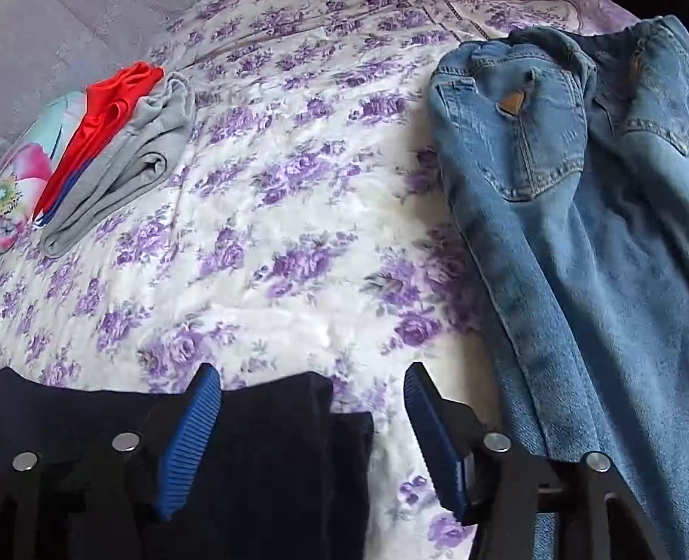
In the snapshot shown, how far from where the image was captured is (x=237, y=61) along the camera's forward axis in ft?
1.580

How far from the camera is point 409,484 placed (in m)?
0.129

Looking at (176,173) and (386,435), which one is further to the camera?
(176,173)

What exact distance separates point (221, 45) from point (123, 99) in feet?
0.978

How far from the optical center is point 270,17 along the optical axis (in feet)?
1.646

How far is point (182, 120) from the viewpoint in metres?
0.369

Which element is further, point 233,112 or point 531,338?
point 233,112

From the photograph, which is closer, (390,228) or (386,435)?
(386,435)

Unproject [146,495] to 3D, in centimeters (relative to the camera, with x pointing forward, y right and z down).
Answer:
(5.8, -4.0, 4.5)

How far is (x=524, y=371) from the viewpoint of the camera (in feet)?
0.389

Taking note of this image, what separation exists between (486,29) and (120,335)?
0.472 meters

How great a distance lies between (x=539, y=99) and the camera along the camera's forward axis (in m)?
0.197

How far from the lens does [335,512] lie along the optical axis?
128mm

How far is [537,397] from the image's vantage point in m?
0.111

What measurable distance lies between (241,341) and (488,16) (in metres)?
0.451

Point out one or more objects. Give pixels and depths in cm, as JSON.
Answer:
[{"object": "purple-flowered sheet", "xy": [286, 203], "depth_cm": 26.0}, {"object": "navy pants", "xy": [275, 444], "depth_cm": 15.1}]

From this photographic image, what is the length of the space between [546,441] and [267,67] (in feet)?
1.716

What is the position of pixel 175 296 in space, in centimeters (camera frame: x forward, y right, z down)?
(24.8, -12.3, 1.2)
